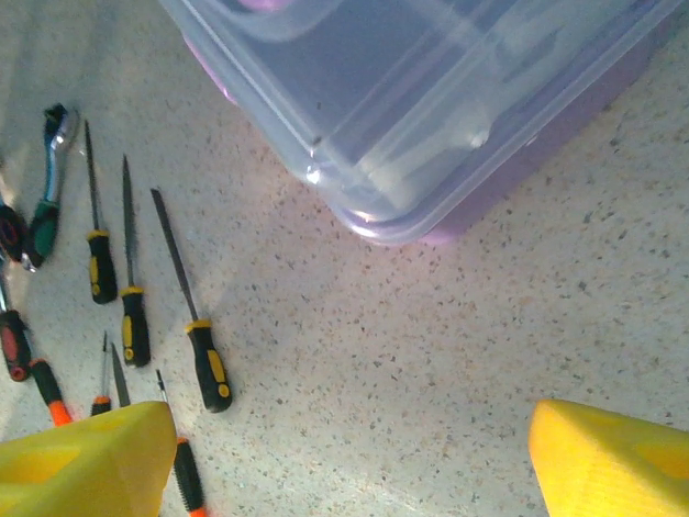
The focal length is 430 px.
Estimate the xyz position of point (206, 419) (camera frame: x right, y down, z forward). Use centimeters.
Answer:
(-9.5, 11.0, 29.1)

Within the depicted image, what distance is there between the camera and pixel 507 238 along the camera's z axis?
214mm

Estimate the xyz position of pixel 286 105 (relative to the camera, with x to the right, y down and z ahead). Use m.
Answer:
(-0.020, -0.052, 0.146)

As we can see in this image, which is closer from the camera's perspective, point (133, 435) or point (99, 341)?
point (133, 435)

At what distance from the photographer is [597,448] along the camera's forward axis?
0.226 ft

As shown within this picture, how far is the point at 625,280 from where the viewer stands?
18.9 centimetres

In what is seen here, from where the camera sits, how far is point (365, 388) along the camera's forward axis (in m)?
0.241

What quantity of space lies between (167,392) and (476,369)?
220 millimetres

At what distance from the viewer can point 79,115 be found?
0.394m

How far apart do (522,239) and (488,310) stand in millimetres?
38

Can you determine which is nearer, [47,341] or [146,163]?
[146,163]

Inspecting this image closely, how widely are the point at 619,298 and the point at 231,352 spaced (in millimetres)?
225

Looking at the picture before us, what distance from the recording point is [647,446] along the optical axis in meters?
0.069

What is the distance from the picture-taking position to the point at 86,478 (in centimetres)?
6.4

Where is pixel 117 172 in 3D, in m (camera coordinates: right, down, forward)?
(-0.191, -0.072, 0.360)

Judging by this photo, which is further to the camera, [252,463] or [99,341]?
[99,341]

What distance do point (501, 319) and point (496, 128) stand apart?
0.103m

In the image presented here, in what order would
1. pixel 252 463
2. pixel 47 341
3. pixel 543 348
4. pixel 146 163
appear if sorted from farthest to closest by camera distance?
pixel 47 341 → pixel 146 163 → pixel 252 463 → pixel 543 348

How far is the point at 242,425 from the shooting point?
0.908ft

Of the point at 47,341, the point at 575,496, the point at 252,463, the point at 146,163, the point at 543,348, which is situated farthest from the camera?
the point at 47,341

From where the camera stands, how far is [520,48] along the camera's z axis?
135 millimetres

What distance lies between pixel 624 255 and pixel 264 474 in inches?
9.23

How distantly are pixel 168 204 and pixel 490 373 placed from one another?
25.6 cm
